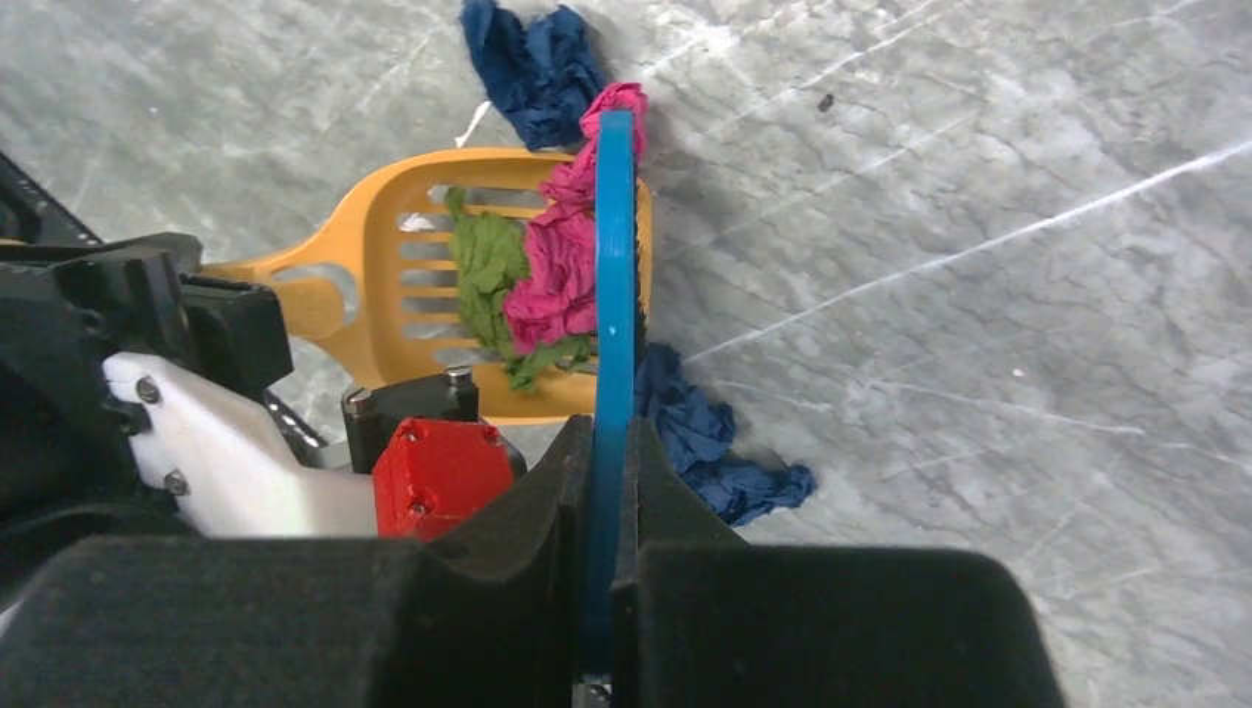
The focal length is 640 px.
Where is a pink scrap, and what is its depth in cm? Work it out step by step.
Location: (549, 303)
Edges: (542, 341), (615, 83)
Size in pixels = sqrt((615 - 542)**2 + (341 - 83)**2) = 268 px
Actual size ~ 9.6 cm
Distance from the camera = focal length * actual size / size in pixels = 640 * 9.6 / 268 = 22.9 cm
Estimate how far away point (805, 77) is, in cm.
21.3
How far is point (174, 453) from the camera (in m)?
0.121
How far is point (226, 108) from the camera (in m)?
0.274
